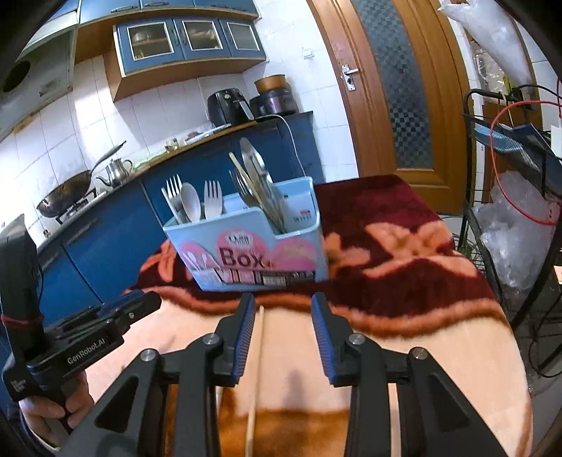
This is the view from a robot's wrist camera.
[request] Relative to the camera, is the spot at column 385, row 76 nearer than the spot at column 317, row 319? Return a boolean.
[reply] false
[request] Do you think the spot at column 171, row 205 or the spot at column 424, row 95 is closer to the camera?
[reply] the spot at column 171, row 205
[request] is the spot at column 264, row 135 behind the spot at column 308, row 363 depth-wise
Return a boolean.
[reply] true
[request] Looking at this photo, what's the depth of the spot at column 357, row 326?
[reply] around 18.0 centimeters
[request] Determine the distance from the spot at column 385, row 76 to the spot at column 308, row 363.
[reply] around 141.9 centimeters
